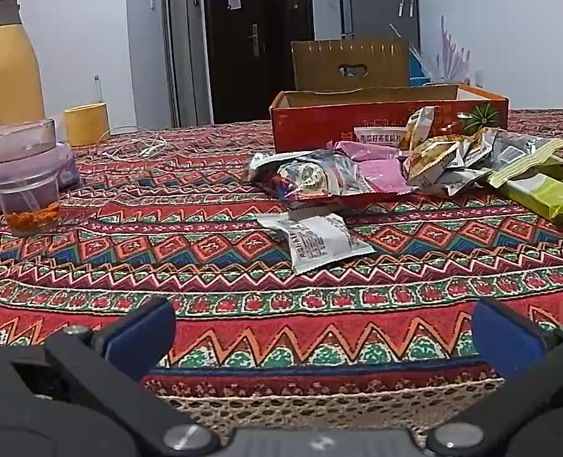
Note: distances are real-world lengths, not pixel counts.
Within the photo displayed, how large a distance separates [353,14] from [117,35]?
1.684 m

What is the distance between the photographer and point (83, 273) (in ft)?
1.134

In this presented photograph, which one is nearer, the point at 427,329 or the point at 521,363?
the point at 521,363

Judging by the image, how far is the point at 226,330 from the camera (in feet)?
0.867

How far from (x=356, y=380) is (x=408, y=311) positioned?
0.211 ft

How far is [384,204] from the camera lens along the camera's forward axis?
1.424 ft

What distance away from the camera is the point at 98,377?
0.258 feet

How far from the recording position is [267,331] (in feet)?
0.852

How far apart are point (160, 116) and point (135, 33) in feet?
2.460

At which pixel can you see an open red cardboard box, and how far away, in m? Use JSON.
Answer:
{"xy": [385, 113], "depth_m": 0.590}

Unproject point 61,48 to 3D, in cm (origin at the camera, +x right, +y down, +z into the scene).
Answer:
(-155.8, -120.4, 279.8)

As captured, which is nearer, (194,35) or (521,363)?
(521,363)

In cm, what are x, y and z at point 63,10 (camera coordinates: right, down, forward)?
(-154.3, -144.6, 269.9)

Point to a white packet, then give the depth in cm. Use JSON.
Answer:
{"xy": [323, 240], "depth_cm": 33.5}

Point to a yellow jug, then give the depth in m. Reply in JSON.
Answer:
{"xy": [2, 60], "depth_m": 0.599}

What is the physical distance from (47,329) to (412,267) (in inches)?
9.78

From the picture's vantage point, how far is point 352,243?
0.339m

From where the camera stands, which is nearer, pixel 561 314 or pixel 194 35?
pixel 561 314

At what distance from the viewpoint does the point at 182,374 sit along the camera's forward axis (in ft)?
0.753

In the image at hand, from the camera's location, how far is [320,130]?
607mm

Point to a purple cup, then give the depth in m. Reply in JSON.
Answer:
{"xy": [21, 172], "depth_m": 0.412}

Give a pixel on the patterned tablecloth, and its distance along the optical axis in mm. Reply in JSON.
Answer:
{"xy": [267, 272], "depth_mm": 328}
